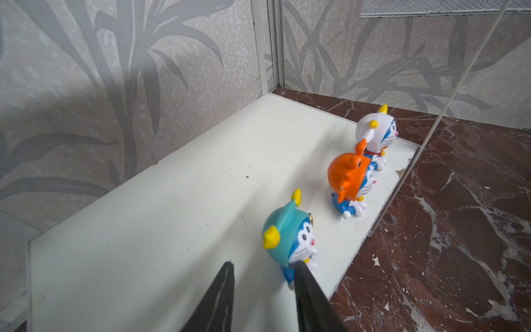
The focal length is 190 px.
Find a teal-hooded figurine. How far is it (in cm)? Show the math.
Location: (288, 238)
Edge pixels: (269, 255), (312, 227)
Size in pixels = √((312 - 269)² + (255 - 227)²) = 51 px
True size ≈ 2.6 cm
Depth = focal length · true size / size in pixels = 190 · 2.6 / 51 = 9.7 cm
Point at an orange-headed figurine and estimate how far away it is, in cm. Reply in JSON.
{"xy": [351, 179], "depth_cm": 10.8}
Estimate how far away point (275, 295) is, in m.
0.11
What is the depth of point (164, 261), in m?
0.13
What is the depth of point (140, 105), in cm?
35.4
